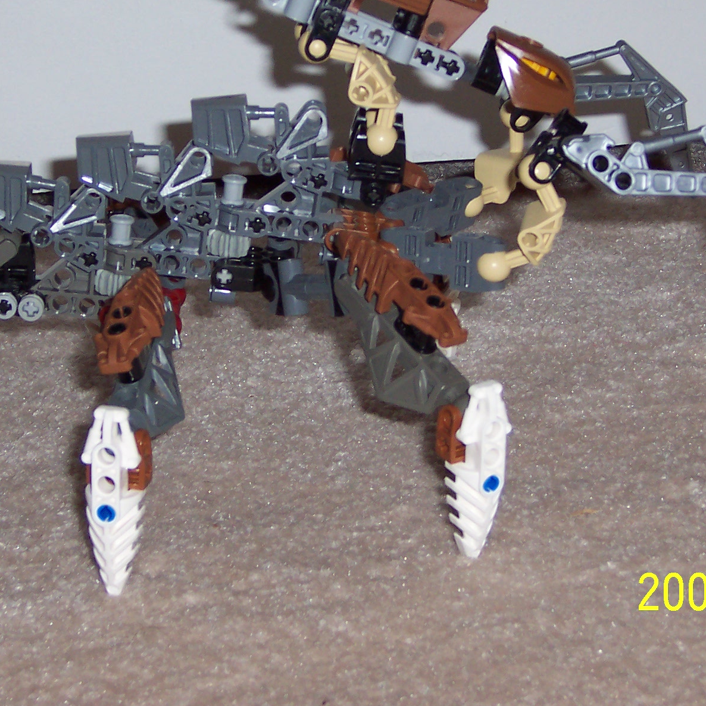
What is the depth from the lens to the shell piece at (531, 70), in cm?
85.7
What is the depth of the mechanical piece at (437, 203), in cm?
87.2
